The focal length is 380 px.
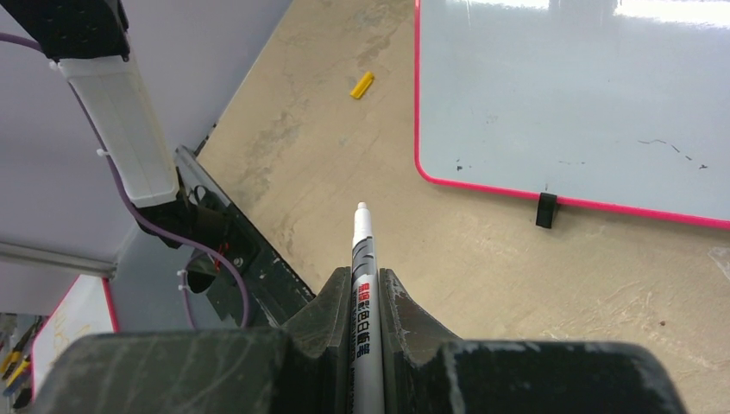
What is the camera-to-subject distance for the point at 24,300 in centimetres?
89.1

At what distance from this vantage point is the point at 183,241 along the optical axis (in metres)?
0.53

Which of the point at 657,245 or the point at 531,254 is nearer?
the point at 657,245

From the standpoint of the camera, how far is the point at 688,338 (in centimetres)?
25.6

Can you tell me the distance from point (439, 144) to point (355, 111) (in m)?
0.18

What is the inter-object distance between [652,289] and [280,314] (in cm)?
39.4

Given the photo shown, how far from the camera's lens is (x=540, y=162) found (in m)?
0.33

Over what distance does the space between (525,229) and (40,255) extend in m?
0.84

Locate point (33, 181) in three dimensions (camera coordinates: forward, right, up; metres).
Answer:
(0.664, -0.585, 0.046)

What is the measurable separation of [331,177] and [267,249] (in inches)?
5.49

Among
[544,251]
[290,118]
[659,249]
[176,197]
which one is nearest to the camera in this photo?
[659,249]

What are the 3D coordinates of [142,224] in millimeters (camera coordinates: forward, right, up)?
(488, -289, -23)

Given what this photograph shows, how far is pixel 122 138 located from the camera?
1.331ft

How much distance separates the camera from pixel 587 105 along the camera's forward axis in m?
0.30

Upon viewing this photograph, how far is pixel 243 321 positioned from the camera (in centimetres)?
49.9

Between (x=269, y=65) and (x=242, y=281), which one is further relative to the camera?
(x=269, y=65)

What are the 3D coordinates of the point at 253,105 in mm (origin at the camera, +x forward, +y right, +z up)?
(695, -206, 187)

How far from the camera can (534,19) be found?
1.054 ft

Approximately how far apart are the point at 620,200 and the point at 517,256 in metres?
0.10

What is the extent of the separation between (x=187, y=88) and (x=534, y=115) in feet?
2.22

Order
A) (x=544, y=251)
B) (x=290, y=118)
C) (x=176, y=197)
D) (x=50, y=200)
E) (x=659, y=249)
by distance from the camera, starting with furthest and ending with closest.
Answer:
(x=50, y=200), (x=290, y=118), (x=176, y=197), (x=544, y=251), (x=659, y=249)

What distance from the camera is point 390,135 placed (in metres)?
0.48

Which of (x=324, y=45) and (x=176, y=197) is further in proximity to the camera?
(x=324, y=45)
